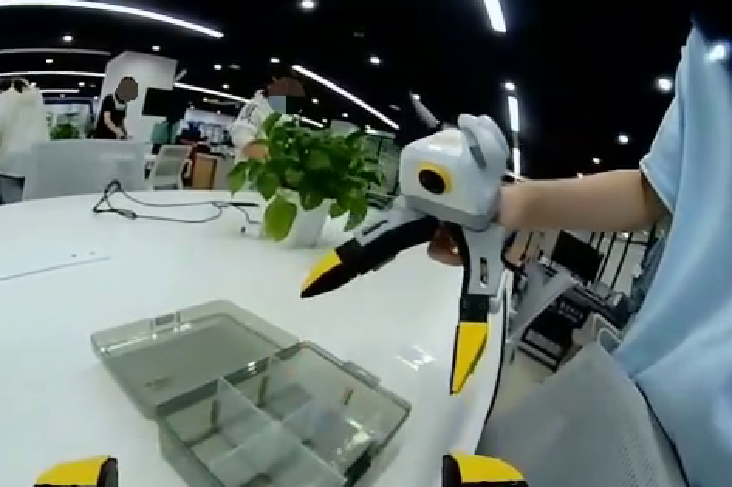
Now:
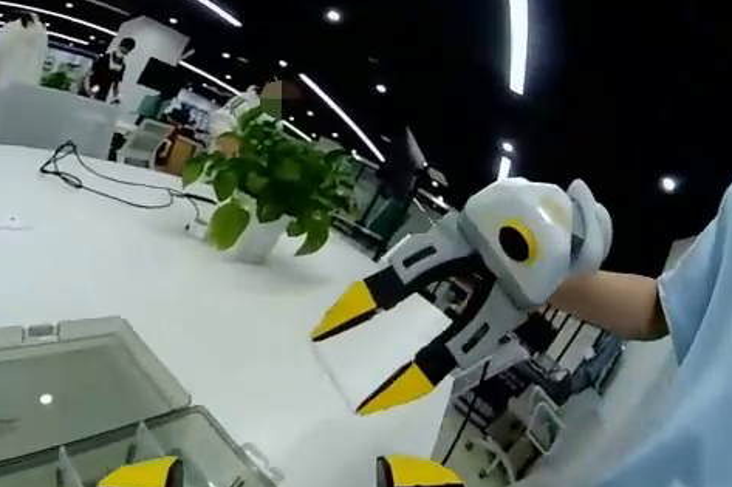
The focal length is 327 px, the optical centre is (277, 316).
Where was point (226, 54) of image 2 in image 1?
[218, 66]
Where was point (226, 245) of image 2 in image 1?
[282, 235]
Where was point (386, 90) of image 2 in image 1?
[380, 61]
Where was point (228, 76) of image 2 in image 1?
[225, 86]
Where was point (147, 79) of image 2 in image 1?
[150, 109]
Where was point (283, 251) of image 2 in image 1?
[332, 230]
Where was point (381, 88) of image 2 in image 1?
[375, 60]
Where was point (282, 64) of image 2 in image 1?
[274, 61]
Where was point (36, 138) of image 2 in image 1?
[66, 187]
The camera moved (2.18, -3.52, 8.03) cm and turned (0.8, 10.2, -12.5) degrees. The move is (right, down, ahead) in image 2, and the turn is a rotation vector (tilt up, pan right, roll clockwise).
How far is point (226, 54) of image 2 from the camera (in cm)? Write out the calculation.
Same point in image 1: (218, 66)
Lens distortion: too large to triangulate
Depth ≈ 422.1 cm
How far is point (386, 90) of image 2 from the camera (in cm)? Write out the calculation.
Same point in image 1: (380, 61)
Lens distortion: too large to triangulate
Depth ≈ 359.0 cm
